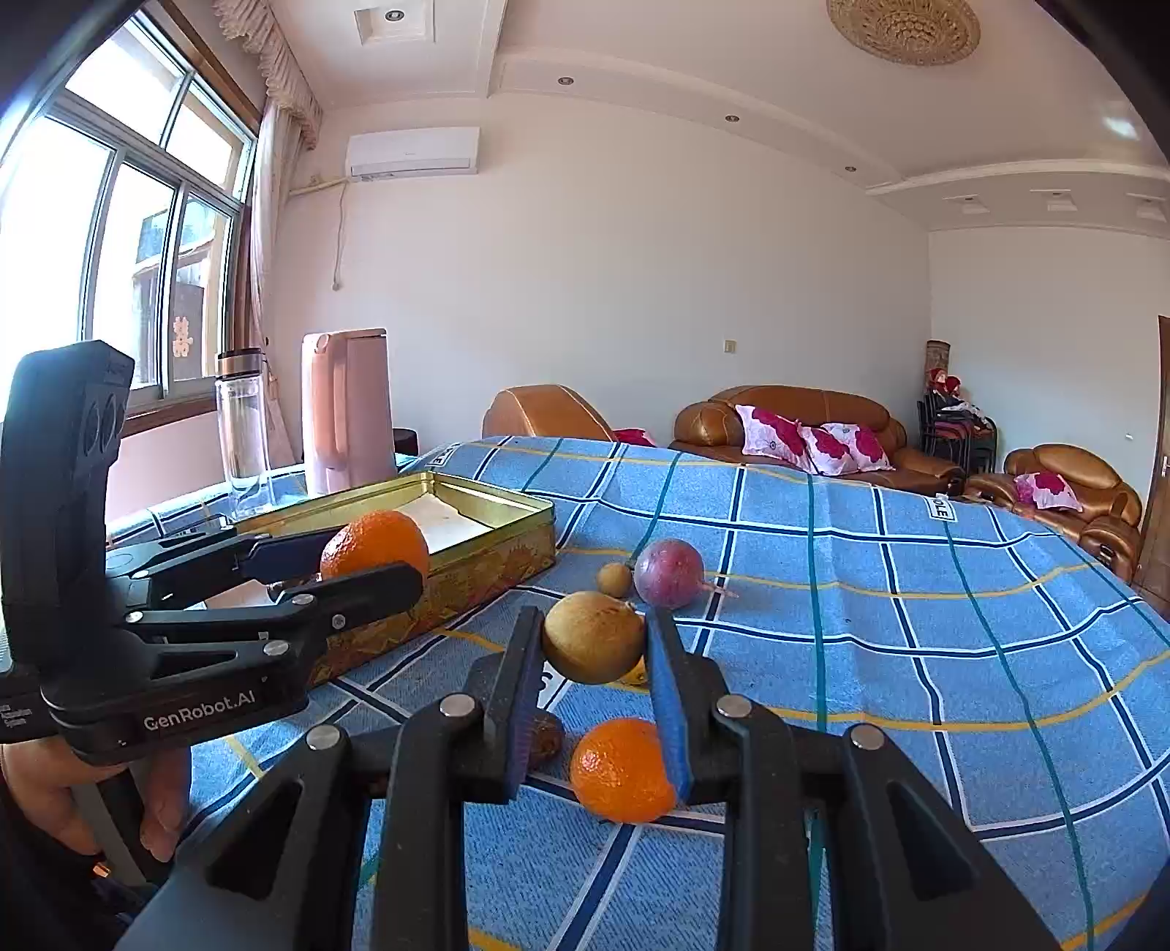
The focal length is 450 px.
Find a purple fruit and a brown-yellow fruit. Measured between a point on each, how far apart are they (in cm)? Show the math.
Purple fruit: at (667, 573), depth ≈ 29.6 cm
Brown-yellow fruit: at (594, 635), depth ≈ 10.6 cm
Difference in the image plane ≈ 5.3 cm
Depth difference = 29.6 − 10.6 = 19.0 cm
Distance = √(difference in the image plane² + depth difference²) = √(5.3² + 19.0²) = 19.7 cm
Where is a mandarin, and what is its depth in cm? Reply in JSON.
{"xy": [384, 536], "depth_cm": 15.7}
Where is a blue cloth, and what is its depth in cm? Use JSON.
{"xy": [871, 609], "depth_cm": 29.2}
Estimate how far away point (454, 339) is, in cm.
239.1
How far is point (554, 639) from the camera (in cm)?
10.8
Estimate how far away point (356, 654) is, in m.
0.23
